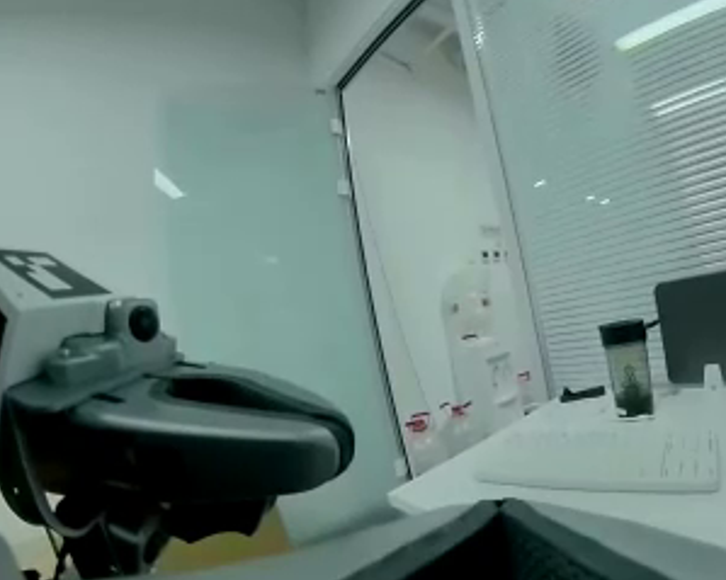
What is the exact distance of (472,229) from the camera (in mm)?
2607

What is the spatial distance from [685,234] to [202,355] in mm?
1698

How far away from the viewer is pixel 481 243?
2.61 m

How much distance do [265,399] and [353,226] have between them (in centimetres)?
174.4

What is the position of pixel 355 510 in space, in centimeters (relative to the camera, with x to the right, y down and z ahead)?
(-8.6, 99.5, 154.6)

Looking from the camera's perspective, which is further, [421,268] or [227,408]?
[421,268]

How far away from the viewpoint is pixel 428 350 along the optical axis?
2.21m

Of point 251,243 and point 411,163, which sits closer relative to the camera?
point 251,243

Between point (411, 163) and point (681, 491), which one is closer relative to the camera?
point (681, 491)

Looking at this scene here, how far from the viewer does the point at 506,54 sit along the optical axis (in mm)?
988

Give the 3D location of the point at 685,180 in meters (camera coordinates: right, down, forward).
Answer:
(0.679, -0.266, 0.576)

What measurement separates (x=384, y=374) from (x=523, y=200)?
1096 mm

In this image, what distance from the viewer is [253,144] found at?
1.78 metres

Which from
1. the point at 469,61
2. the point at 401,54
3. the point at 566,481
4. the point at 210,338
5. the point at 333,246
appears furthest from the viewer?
the point at 401,54

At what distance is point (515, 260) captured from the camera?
3.299 feet

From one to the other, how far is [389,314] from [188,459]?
2.04 meters

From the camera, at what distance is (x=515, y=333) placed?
2354 mm

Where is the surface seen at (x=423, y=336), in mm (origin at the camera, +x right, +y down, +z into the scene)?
(361, 281, 2218)

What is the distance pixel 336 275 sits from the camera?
1.79 meters

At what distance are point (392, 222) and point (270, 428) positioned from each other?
88.07 inches

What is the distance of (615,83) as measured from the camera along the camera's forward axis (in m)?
0.70

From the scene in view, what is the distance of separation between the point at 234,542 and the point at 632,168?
1532 mm

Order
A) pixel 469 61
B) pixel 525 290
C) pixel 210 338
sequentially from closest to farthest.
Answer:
pixel 525 290
pixel 469 61
pixel 210 338
